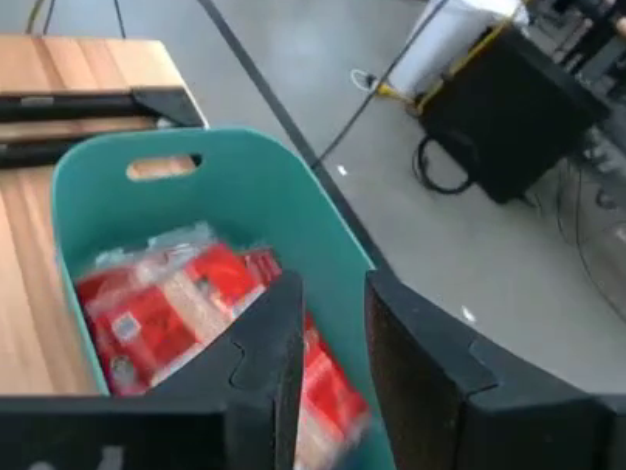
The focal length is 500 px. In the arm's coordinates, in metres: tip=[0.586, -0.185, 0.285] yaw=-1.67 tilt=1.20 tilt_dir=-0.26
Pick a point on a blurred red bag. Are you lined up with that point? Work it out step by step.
Blurred red bag: pixel (326, 402)
Where the gripper would land if lowered vertically: below the picture
Error right in the picture: about 0.097 m
Error up in the picture: about 0.080 m
Picture right, in the arm's axes = (cos(yaw), sin(yaw)) = (cos(-1.67), sin(-1.67)) = (-0.099, -0.995)
Picture up, in the arm's axes = (-sin(yaw), cos(yaw)) = (0.995, -0.099)
Move = error right * picture right + error up * picture up = 0.097 * (-0.099, -0.995) + 0.080 * (0.995, -0.099) = (0.070, -0.104) m
New position = tip + move = (0.586, -0.185) + (0.070, -0.104) = (0.656, -0.289) m
Distance to move = sqrt(0.070^2 + (-0.104)^2) = 0.125 m
Lined up (within 0.02 m)? 0.125 >= 0.02, so no
